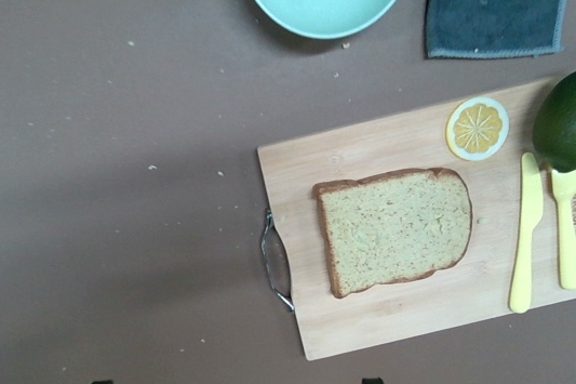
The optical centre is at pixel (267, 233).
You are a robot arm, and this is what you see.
Q1. Can you work out the 3D position of the lemon slice relative to the camera? Please use x right, y up, z forward and give the numbers in centimeters.
A1. (19.8, 10.2, 38.8)

